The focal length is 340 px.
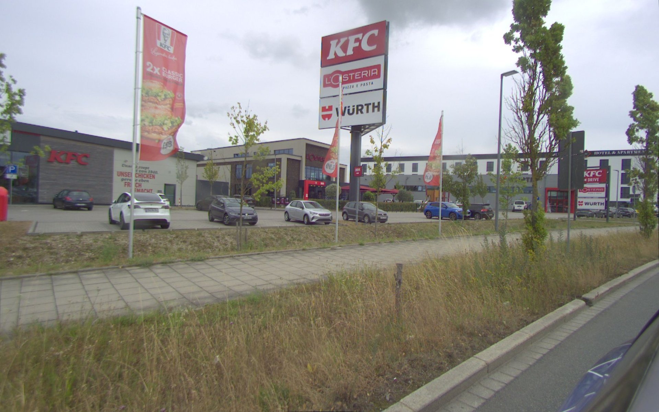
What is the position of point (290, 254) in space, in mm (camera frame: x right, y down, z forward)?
(-830, 1210, 8114)

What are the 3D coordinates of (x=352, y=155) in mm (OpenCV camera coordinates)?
(3112, -5176, 38884)

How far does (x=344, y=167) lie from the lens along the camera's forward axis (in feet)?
187

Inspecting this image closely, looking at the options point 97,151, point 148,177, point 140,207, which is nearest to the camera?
point 140,207

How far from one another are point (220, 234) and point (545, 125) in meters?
12.8

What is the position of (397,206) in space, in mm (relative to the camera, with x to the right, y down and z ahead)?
(9057, 491, 42619)

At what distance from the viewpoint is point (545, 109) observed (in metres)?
7.74

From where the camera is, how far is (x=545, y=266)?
23.3 feet

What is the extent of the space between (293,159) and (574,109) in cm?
4130

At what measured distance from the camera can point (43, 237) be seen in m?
12.0

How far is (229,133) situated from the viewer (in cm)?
1250

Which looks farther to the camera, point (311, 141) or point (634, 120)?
point (311, 141)

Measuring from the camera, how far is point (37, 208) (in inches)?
965

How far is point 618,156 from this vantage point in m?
79.7

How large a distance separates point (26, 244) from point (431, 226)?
21.8 meters

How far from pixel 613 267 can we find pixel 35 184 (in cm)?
3630

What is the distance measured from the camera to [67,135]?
29.1 meters

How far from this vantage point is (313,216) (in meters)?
20.6

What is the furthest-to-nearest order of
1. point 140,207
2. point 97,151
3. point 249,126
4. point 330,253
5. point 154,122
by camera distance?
point 97,151 → point 140,207 → point 249,126 → point 154,122 → point 330,253

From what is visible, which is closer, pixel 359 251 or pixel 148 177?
pixel 359 251

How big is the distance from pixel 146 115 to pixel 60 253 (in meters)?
5.72

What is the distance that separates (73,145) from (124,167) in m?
4.42

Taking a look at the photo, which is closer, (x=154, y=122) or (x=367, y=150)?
(x=154, y=122)
